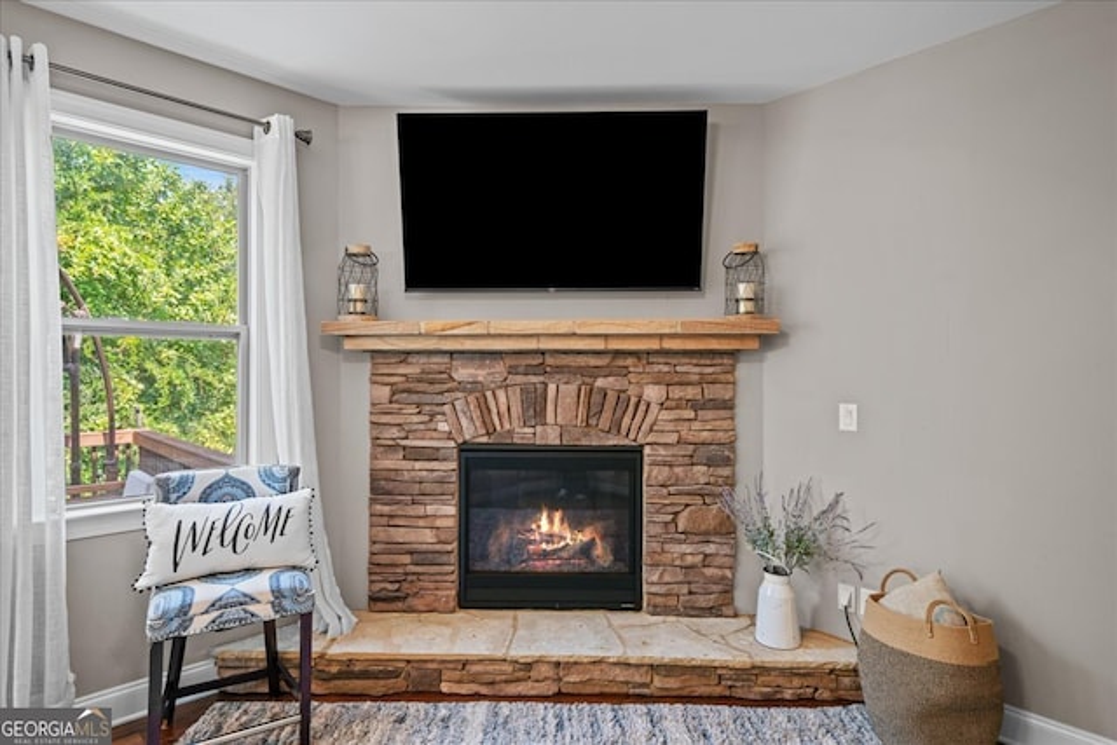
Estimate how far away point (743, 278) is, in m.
2.752
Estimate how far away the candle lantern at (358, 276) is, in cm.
277.3
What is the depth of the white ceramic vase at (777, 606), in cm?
243.9
